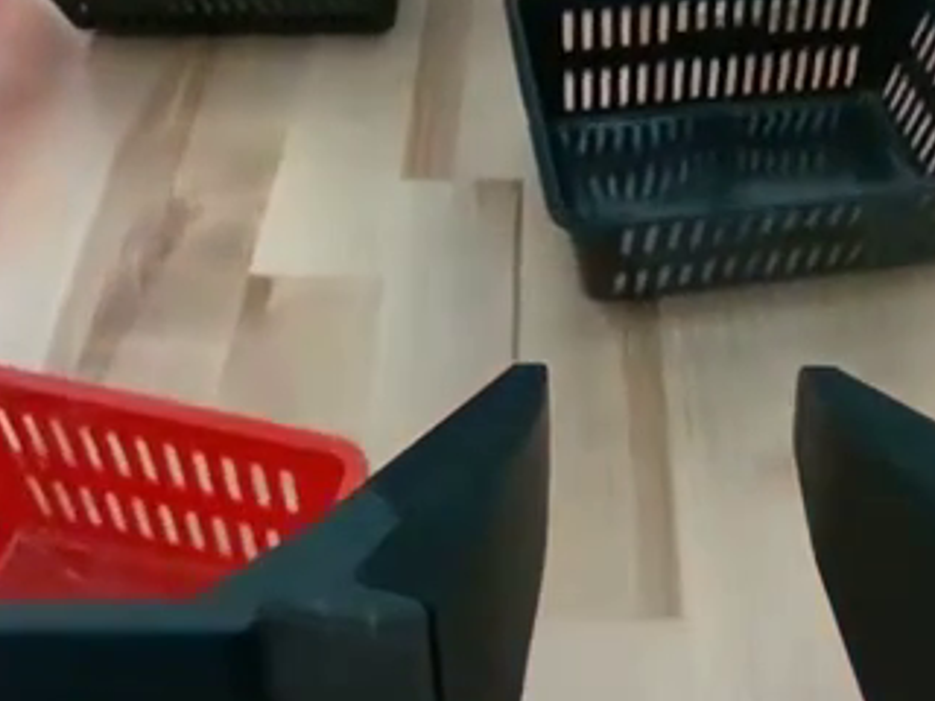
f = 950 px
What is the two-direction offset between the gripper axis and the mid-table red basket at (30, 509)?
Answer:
15.4 centimetres left, 9.1 centimetres down
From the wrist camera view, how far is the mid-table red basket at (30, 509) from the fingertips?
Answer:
20.7 centimetres
